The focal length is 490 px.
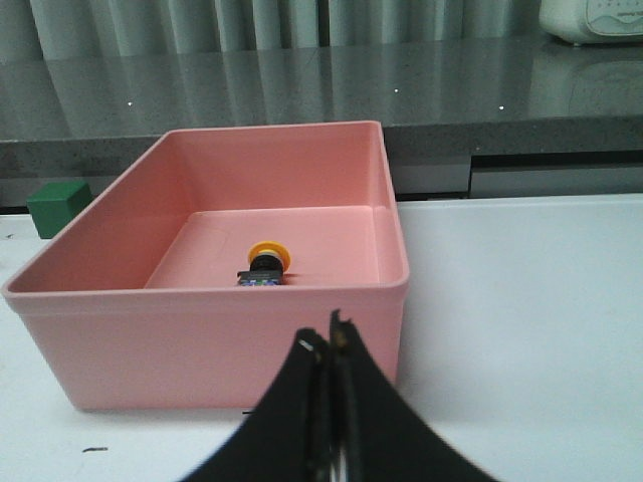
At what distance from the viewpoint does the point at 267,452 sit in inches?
2.65

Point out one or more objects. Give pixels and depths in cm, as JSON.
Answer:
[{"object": "pink plastic bin", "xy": [217, 347], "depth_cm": 30.4}]

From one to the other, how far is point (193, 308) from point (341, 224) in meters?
0.285

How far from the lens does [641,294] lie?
1.368 feet

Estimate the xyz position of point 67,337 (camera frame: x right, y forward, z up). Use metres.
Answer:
(-0.152, 0.303, -0.066)

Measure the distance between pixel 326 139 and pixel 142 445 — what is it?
1.167 feet

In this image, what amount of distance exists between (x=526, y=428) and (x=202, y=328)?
208 millimetres

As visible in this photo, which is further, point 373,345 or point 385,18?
point 385,18

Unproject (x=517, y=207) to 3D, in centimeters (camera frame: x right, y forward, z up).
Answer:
(22.7, 56.6, 2.5)

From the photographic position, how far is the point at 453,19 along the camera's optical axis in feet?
3.584

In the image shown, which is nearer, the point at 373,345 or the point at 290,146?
the point at 373,345

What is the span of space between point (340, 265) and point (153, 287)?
0.580 ft

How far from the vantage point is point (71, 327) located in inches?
11.75

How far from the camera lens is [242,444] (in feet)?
0.228

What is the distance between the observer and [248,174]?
1.883 ft

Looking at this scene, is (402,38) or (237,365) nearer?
(237,365)

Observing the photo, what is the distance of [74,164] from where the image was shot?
23.55 inches

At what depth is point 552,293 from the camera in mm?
425
